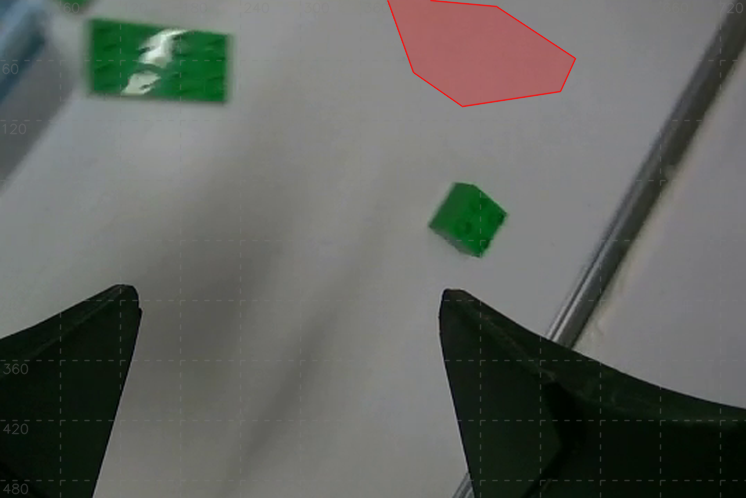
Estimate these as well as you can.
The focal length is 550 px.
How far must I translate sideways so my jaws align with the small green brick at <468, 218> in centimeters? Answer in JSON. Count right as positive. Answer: {"right_cm": 9.7}
